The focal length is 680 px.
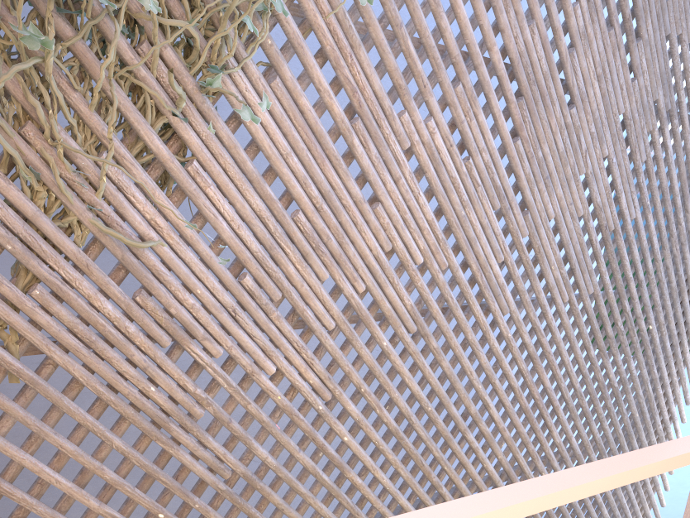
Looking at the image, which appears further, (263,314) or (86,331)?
(263,314)

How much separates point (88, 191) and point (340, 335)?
2.30 m

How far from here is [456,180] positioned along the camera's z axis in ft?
8.09

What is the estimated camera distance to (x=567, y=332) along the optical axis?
308 cm

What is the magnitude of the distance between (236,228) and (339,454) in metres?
0.83

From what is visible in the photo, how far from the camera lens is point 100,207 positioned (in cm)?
165

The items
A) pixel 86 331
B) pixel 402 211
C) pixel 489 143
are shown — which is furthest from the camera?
pixel 489 143

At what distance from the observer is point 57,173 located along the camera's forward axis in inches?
61.8

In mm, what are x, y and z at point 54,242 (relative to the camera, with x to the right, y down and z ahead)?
(-626, -31, 1583)

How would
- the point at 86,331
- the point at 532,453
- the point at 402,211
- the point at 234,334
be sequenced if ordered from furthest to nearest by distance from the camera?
1. the point at 532,453
2. the point at 402,211
3. the point at 234,334
4. the point at 86,331

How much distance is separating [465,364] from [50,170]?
61.6 inches

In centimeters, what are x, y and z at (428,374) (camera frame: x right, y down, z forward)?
(30, 39, 246)

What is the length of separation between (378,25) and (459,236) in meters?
0.67

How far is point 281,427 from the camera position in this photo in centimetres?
361

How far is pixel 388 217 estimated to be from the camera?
2.29 m

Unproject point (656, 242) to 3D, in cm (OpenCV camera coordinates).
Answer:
(147, -7, 350)

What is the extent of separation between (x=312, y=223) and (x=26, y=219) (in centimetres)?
76

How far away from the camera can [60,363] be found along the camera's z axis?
158 cm

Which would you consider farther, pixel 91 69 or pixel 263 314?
pixel 263 314

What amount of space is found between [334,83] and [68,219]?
2.88 feet

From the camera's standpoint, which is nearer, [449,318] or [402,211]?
[402,211]

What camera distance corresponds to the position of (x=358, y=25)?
7.50 ft

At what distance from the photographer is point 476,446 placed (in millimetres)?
2694
